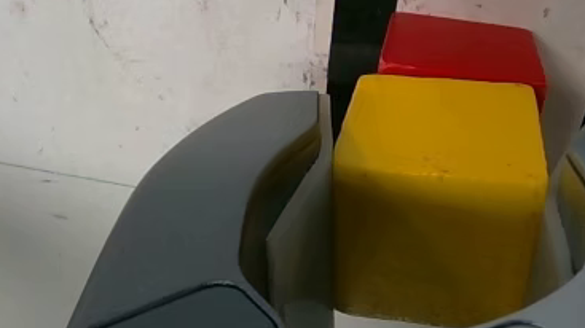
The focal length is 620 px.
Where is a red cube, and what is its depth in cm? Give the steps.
Location: (437, 48)
Endpoints: (386, 35), (542, 71)
Size in the image = sqrt((542 - 386)^2 + (71 - 35)^2) = 160 px
Real size ≈ 3.9 cm
Distance = focal length * real size / size in the image = 620 * 3.9 / 160 = 15.1 cm
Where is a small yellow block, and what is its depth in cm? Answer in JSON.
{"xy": [434, 265], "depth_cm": 11.1}
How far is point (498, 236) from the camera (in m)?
0.105
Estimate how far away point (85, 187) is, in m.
0.237
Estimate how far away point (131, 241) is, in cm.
8.5
